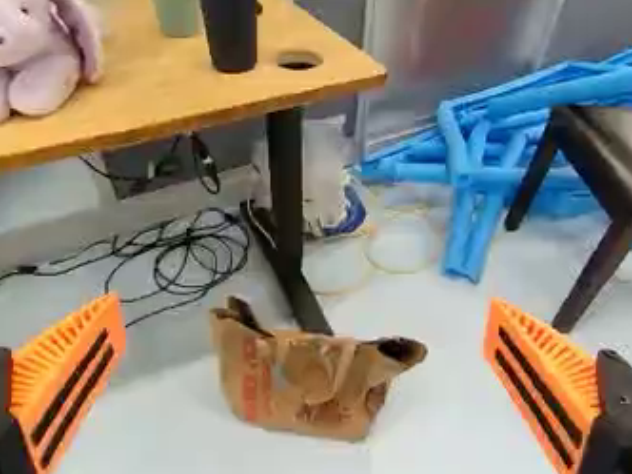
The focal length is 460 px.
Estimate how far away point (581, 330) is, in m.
1.176
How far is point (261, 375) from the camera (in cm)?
87.7
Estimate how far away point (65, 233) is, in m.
1.329
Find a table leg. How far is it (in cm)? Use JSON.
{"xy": [278, 229], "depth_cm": 110.7}
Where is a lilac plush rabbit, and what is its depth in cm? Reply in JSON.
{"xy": [8, 37], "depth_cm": 50.2}
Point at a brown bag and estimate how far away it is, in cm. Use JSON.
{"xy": [286, 379], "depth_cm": 87.1}
